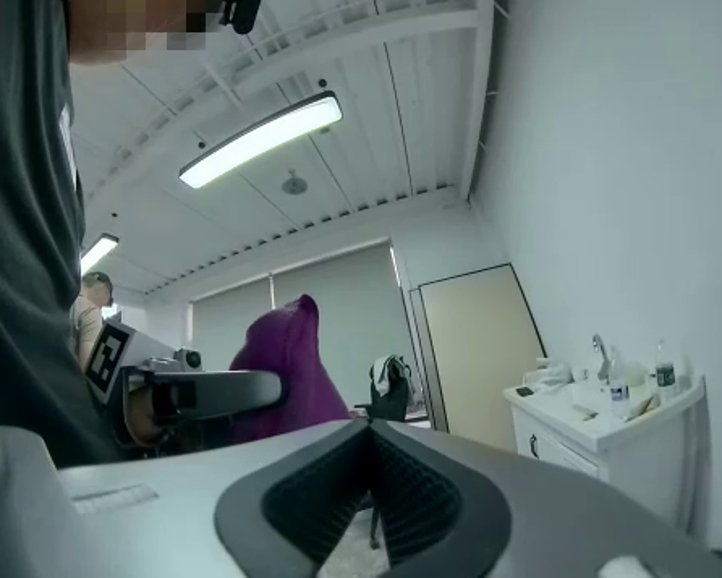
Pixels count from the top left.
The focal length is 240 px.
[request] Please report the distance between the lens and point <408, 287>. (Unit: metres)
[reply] 2.643 metres
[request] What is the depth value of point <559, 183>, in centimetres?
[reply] 106.8 centimetres
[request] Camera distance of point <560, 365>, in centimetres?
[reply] 118.7 centimetres
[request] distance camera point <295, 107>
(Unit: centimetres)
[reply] 121.8 centimetres
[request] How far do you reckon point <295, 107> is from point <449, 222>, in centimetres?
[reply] 204.3 centimetres
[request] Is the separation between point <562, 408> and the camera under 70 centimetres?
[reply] no
